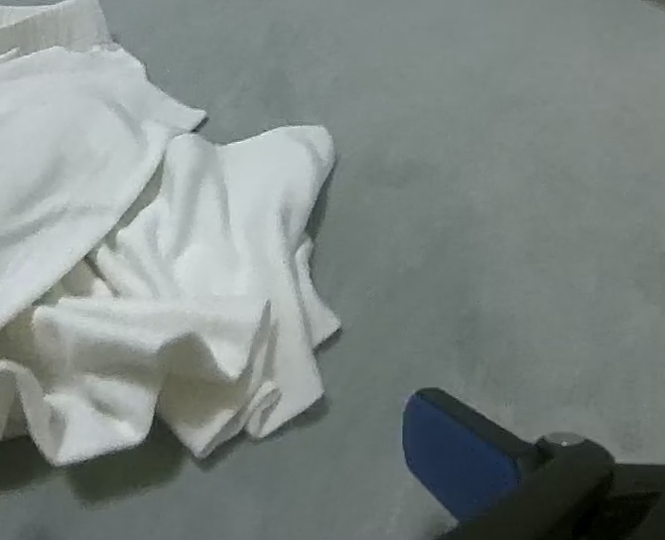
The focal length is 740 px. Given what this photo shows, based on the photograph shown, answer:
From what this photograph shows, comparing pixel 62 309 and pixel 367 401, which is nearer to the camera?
pixel 62 309

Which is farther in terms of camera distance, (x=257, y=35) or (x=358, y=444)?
(x=257, y=35)

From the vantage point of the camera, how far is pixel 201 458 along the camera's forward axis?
0.643 ft

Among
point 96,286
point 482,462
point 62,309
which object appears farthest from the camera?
point 96,286

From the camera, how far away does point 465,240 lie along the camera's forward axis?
0.836 feet

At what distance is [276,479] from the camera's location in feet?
0.653

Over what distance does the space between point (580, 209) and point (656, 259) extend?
0.116 feet

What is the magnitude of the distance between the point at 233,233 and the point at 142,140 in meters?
0.046

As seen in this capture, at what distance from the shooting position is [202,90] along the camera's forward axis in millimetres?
282

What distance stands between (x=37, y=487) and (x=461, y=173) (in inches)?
7.15

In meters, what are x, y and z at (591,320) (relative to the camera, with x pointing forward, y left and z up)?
(0.242, -0.089, -0.018)

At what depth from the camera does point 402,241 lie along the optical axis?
0.251m

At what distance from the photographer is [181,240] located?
23.1 cm

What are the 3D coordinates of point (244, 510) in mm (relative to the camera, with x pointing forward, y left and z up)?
(193, 22, -65)

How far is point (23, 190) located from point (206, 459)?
99 mm

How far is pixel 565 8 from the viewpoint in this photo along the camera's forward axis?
34.5 centimetres

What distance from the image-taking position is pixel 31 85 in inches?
9.55

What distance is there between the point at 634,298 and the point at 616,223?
1.29 inches

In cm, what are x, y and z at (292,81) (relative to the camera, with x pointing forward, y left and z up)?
(29.1, 1.5, 7.5)

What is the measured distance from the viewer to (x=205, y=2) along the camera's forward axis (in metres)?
0.315

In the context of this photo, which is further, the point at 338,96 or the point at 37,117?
the point at 338,96

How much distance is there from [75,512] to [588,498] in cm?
14.9

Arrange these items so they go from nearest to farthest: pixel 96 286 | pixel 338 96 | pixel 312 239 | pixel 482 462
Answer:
1. pixel 482 462
2. pixel 96 286
3. pixel 312 239
4. pixel 338 96
